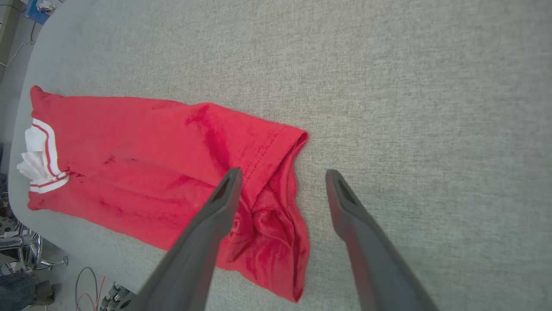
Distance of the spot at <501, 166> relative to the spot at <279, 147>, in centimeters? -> 12.0 centimetres.
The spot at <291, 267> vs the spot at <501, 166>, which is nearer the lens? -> The spot at <501, 166>.
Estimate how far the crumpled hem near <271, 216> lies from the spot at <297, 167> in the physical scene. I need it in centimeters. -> 3.8 centimetres.
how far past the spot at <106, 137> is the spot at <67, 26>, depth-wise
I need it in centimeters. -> 11.5 centimetres.
